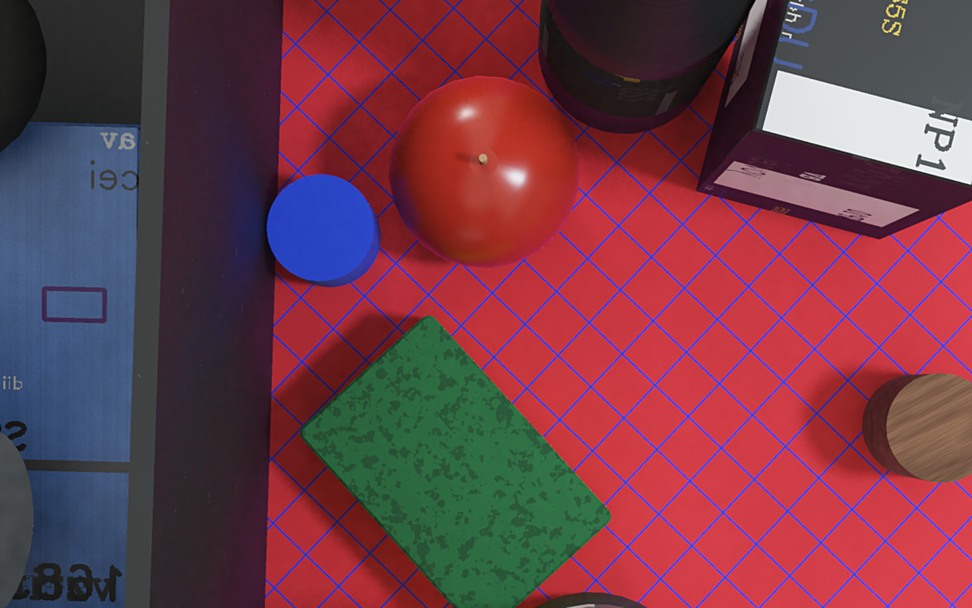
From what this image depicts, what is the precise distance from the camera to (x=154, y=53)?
0.456m

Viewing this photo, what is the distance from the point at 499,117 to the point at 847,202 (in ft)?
0.367

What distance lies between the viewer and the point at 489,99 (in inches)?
24.58

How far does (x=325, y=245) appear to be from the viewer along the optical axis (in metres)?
0.638

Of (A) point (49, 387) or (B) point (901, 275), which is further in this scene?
(B) point (901, 275)

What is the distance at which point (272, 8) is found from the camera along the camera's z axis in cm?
64.8

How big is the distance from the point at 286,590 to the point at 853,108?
269mm

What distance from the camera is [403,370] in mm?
640

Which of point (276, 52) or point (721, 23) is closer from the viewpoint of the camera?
point (721, 23)

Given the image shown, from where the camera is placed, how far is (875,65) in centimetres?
51.8

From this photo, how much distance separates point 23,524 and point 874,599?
0.941 ft

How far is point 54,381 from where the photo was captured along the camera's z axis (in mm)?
597

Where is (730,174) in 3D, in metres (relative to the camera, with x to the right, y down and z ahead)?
(0.076, -0.040, 0.610)

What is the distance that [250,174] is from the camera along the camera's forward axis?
1.987 feet

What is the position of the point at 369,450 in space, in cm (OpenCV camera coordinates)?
(-3.8, 4.8, 63.9)

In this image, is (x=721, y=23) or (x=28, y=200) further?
(x=28, y=200)

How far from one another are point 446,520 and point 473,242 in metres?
0.091
